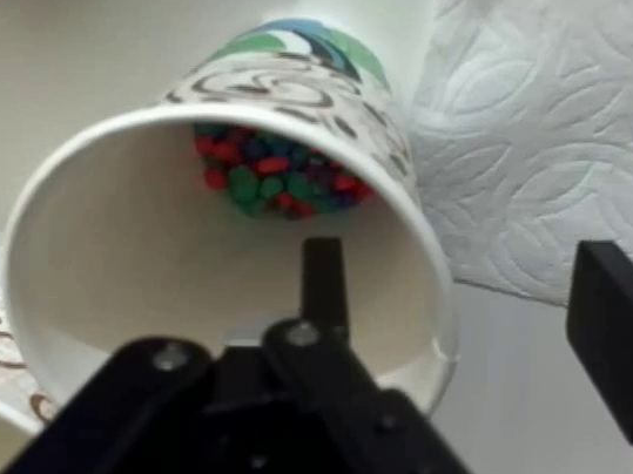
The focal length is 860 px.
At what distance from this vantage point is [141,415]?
0.346 ft

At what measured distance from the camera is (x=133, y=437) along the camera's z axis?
0.101 m

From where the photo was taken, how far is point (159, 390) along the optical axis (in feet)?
0.364

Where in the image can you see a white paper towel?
[574,74]

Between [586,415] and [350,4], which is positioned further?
[586,415]

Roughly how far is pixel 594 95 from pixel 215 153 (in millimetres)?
115

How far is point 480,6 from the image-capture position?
0.818ft

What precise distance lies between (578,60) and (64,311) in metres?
0.162

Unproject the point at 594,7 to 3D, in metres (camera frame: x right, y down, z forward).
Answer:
(0.079, -0.066, 0.246)

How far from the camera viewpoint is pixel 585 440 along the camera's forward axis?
317 mm

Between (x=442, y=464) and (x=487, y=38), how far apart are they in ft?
0.605

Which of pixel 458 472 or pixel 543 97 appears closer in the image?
pixel 458 472

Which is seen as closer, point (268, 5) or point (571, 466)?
point (268, 5)

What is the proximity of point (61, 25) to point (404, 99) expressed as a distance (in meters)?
0.109

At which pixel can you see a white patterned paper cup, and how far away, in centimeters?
(127, 250), 21.3 centimeters

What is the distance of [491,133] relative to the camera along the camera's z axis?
0.263m

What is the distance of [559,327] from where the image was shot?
0.972 ft

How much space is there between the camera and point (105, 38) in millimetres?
265

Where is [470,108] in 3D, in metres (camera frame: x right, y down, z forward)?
(0.046, -0.039, 0.259)
